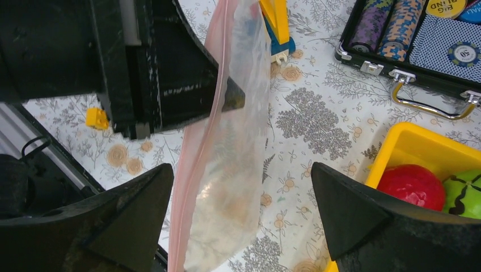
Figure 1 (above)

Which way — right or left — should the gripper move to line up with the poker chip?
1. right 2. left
1.
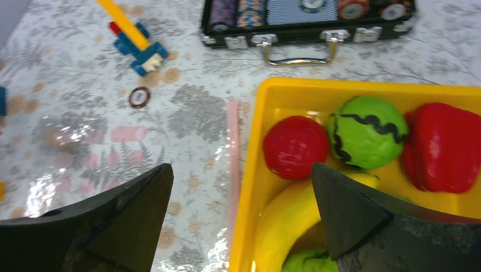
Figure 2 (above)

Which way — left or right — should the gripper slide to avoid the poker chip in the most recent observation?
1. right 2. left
1.
